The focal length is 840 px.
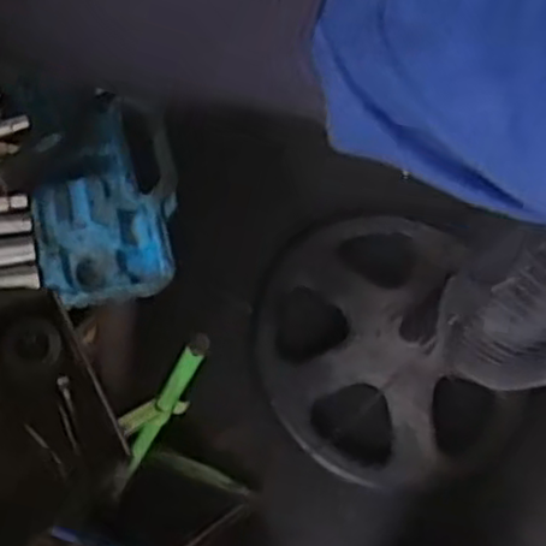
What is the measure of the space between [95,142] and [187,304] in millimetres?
751

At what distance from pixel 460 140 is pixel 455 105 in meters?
0.016

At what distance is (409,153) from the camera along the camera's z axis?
0.328m

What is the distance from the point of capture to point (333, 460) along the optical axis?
1.358m

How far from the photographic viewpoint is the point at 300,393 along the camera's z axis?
1.423 m

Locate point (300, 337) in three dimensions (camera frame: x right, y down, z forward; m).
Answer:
(0.043, 0.107, 1.442)

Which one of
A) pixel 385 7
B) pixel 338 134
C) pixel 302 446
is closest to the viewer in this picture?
pixel 385 7

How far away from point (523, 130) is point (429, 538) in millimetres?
1184

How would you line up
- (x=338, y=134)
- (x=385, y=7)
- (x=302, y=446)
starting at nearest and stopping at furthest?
(x=385, y=7) < (x=338, y=134) < (x=302, y=446)

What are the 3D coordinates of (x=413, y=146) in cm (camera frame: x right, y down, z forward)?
(5.3, -4.9, 32.6)

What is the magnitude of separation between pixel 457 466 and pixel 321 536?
245mm

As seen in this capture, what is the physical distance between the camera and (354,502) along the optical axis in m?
1.353

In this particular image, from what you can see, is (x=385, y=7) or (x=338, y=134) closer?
(x=385, y=7)

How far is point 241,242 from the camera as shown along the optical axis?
140.2cm

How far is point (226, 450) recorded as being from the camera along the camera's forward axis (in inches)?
51.83

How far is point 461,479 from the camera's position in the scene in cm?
137.2

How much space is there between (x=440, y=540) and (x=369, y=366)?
28.4cm

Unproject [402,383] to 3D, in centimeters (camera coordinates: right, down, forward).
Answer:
(20.4, 17.4, 138.1)

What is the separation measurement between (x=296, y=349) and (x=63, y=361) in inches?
39.56

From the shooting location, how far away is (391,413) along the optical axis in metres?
1.378

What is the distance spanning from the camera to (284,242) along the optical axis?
142.7 centimetres

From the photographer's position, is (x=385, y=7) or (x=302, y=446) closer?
(x=385, y=7)
